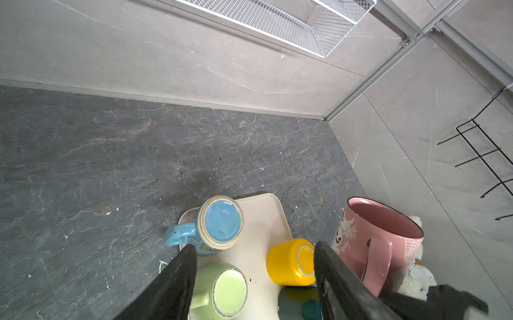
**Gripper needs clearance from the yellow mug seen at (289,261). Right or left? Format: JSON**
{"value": "left"}

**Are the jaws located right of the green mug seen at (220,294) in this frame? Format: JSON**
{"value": true}

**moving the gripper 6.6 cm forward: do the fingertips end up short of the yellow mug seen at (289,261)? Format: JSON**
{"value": true}

